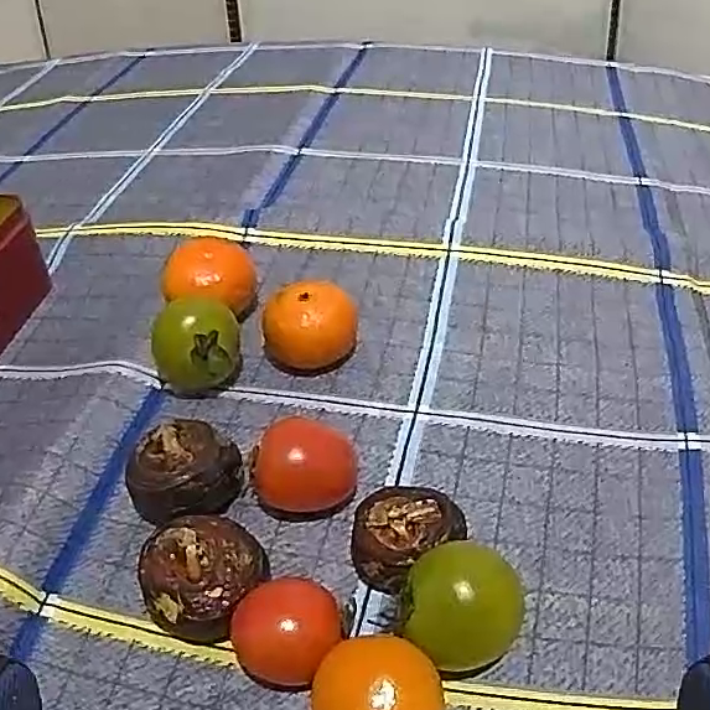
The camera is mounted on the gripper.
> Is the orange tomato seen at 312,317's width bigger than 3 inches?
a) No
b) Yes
a
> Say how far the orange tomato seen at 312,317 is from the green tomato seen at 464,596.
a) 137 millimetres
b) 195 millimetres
a
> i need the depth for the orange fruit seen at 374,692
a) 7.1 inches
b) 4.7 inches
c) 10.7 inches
a
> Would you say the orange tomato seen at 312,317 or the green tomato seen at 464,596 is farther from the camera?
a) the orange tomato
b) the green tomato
a
